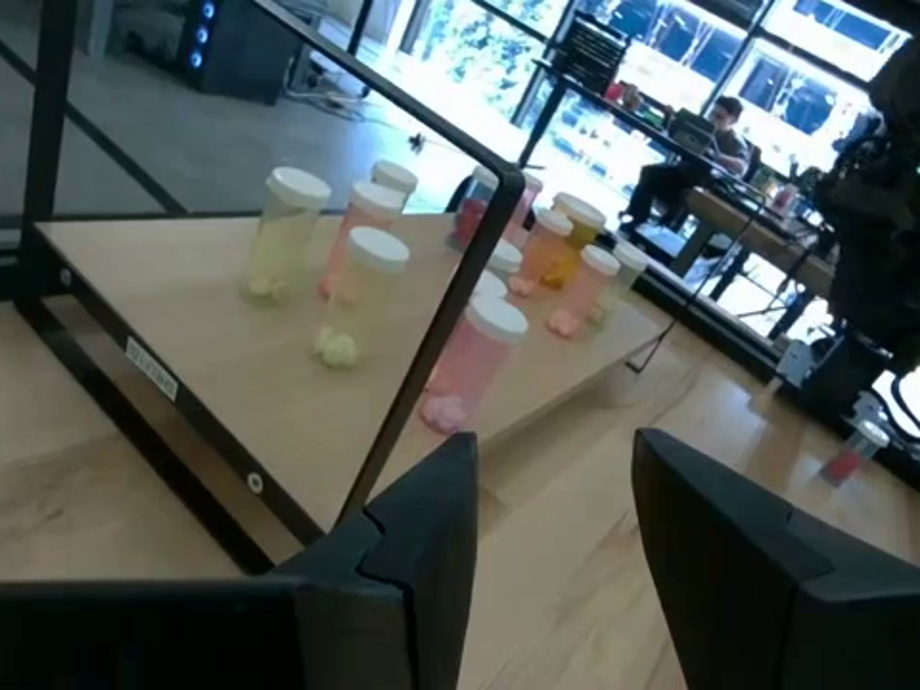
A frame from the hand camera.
### Should someone behind the camera, looking the same way, grab the bottle located at (298, 192) with their right or left hand if they want to reach across their body?
A: right
B: left
A

### If I drag the white round cap located at (495, 315) straight away from the bottle located at (298, 192), which way does it move in the image, left or right?
A: left
B: right
B

### Would a line sliding down from the top of the photo reach the bottle located at (298, 192) before the white round cap located at (495, 315)?
A: yes
B: no
A

### Would a line sliding down from the top of the photo reach the white round cap located at (495, 315) before the bottle located at (298, 192)?
A: yes
B: no
B

